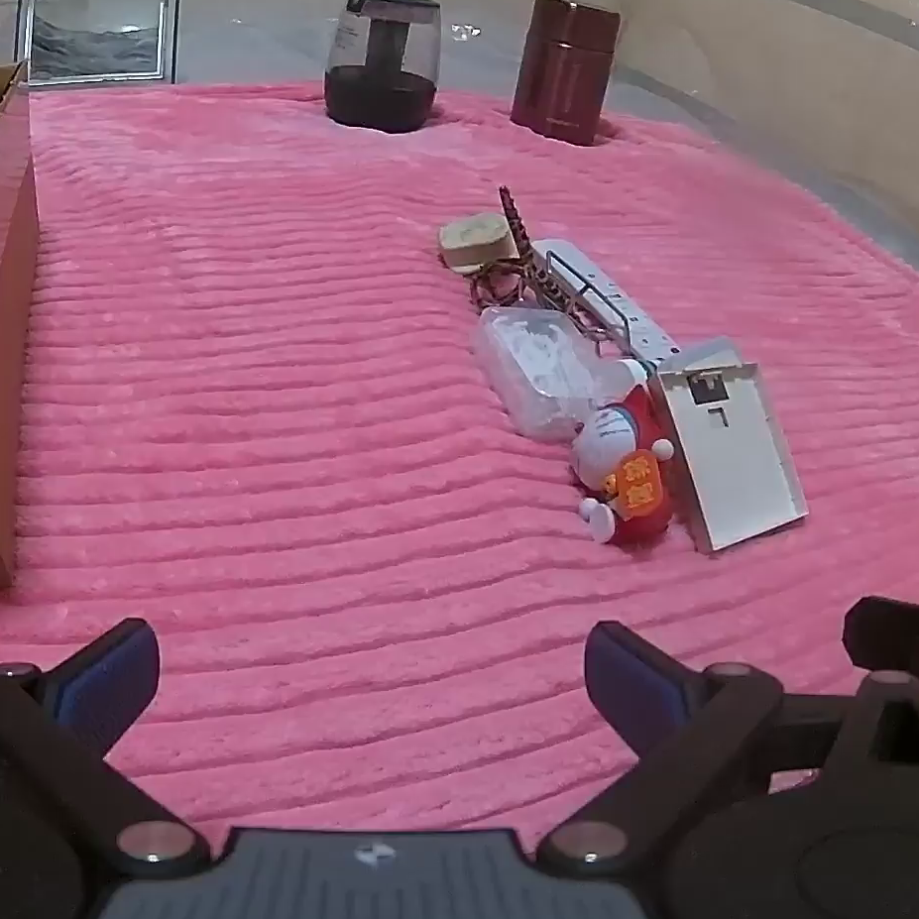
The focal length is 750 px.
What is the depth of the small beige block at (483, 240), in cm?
50.3
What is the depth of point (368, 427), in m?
0.353
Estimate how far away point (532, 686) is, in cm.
25.1
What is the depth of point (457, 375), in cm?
38.6
